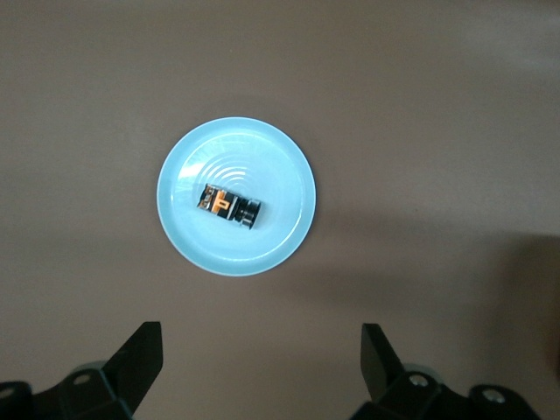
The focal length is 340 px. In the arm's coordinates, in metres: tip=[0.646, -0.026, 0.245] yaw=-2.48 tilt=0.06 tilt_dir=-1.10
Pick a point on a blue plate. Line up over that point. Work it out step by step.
Blue plate: pixel (237, 254)
Going straight down, the gripper lands at: (272, 259)
Gap right in the picture ≈ -0.043 m
Gap up in the picture ≈ 0.007 m
Picture right, in the arm's axes = (cos(yaw), sin(yaw)) = (cos(-2.48), sin(-2.48)) = (-0.789, -0.614)
Picture up, in the arm's axes = (-sin(yaw), cos(yaw)) = (0.614, -0.789)
Move = gap right * picture right + gap up * picture up = -0.043 * (-0.789, -0.614) + 0.007 * (0.614, -0.789) = (0.038, 0.021) m
Target = tip + move = (0.646, -0.026) + (0.038, 0.021) = (0.684, -0.005) m
Distance to move = sqrt(0.038^2 + 0.021^2) = 0.043 m
Lined up to begin with (within 0.02 m)? 0.043 >= 0.02, so no
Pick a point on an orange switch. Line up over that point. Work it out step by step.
Orange switch: pixel (228, 206)
Going straight down, the gripper lands at: (272, 259)
Gap right in the picture ≈ -0.047 m
Gap up in the picture ≈ 0.065 m
Picture right, in the arm's axes = (cos(yaw), sin(yaw)) = (cos(-2.48), sin(-2.48)) = (-0.789, -0.614)
Picture up, in the arm's axes = (-sin(yaw), cos(yaw)) = (0.614, -0.789)
Move = gap right * picture right + gap up * picture up = -0.047 * (-0.789, -0.614) + 0.065 * (0.614, -0.789) = (0.077, -0.022) m
Target = tip + move = (0.646, -0.026) + (0.077, -0.022) = (0.723, -0.048) m
Distance to move = sqrt(0.077^2 + (-0.022)^2) = 0.080 m
Lined up to begin with (within 0.02 m)? 0.080 >= 0.02, so no
